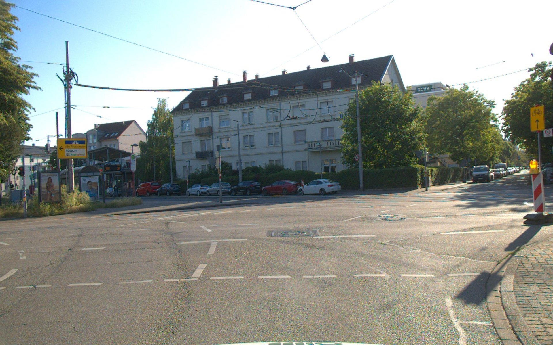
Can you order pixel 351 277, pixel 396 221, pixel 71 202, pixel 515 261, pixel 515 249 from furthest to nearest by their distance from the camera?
pixel 71 202 → pixel 396 221 → pixel 515 249 → pixel 515 261 → pixel 351 277

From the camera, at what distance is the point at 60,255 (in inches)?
395

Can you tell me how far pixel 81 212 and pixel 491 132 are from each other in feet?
229

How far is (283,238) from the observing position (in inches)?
430

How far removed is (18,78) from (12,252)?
2160 cm

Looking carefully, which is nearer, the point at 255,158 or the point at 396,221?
the point at 396,221

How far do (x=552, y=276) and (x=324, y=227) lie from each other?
6.72 metres

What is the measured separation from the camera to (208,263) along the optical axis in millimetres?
8062

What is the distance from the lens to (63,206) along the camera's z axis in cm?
2925

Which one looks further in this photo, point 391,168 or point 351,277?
point 391,168

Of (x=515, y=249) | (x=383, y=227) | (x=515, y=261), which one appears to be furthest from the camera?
(x=383, y=227)

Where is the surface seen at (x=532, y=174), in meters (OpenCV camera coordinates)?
(25.83, 0.52, 47.83)

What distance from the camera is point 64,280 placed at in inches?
287

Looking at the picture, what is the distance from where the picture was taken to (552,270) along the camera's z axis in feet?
21.8

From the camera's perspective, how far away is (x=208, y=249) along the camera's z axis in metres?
9.51

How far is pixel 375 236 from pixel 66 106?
2538cm

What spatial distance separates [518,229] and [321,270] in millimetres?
6350

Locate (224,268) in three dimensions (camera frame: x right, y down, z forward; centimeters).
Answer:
(-92, 153, 759)

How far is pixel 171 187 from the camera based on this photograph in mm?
62766

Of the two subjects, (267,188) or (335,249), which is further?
(267,188)

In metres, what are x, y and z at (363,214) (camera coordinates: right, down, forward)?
(2.82, 1.46, 15.81)

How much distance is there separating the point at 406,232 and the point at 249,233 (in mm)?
3917

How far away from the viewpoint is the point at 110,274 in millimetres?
7701
